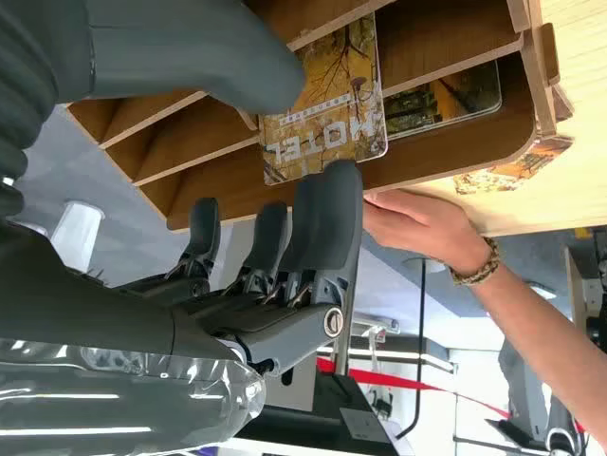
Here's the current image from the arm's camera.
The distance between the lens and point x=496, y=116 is 11.2 centimetres.
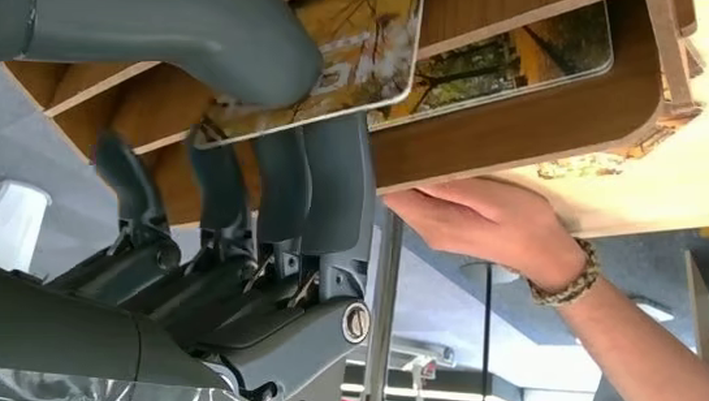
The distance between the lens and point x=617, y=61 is 10.8 centimetres.
